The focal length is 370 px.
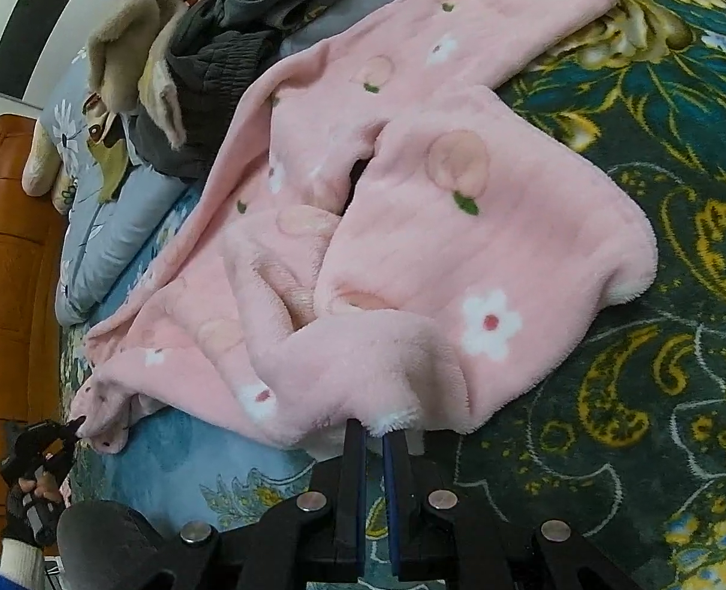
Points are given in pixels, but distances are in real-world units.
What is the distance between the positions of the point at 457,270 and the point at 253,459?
21.8 cm

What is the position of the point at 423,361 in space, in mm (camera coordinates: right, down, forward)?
(24, 26, 142)

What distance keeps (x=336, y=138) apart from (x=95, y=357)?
57.9 cm

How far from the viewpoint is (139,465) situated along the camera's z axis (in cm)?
40.9

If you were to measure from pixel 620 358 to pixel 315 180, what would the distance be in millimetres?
200

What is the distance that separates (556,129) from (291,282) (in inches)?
7.01

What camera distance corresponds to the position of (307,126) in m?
0.261

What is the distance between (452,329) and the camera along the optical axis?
172 millimetres

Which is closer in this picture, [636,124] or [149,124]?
[636,124]

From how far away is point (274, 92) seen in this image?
28.4 cm

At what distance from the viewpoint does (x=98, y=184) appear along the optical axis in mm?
654

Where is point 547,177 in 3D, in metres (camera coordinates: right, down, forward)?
(0.084, -0.056, 0.149)

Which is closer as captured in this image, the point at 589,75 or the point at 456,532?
the point at 456,532

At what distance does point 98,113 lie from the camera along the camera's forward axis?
462 mm

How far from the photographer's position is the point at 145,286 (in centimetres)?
41.2

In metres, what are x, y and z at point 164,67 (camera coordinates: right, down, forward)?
(-0.178, -0.212, 0.250)

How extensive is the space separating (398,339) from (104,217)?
71.8 centimetres

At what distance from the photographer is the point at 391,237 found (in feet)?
0.614

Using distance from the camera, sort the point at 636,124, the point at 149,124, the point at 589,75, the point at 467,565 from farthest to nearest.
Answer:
the point at 149,124
the point at 589,75
the point at 636,124
the point at 467,565

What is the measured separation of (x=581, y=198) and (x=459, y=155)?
68mm

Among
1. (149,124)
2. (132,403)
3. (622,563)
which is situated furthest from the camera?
(132,403)

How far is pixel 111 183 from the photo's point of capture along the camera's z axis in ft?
1.905

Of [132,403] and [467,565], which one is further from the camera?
[132,403]
